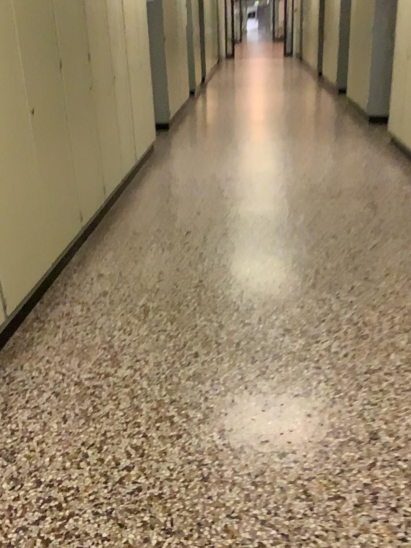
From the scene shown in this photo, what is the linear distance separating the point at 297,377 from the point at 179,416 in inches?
21.0

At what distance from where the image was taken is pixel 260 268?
11.7 feet

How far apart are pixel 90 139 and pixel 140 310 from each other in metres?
1.56

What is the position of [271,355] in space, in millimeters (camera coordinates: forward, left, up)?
(2644, -294, -358)

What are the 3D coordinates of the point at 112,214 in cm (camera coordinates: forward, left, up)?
(462, 72, 46)

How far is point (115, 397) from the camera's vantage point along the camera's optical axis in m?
2.38

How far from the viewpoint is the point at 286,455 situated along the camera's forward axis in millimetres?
2022

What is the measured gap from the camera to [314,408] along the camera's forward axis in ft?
7.42

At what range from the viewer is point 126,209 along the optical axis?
15.5 ft

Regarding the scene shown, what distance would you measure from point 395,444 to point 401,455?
0.19 feet

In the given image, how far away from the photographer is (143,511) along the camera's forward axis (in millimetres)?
1808

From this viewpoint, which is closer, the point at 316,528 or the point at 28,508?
the point at 316,528

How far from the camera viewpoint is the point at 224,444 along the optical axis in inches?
82.1

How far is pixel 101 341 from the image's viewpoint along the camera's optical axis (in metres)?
2.81

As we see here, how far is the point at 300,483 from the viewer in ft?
6.22

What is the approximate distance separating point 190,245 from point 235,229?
0.44m

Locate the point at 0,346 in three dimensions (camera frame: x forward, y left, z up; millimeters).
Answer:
(2746, 940, -333)

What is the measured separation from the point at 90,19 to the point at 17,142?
176 cm

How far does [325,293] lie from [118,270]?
1.24 m
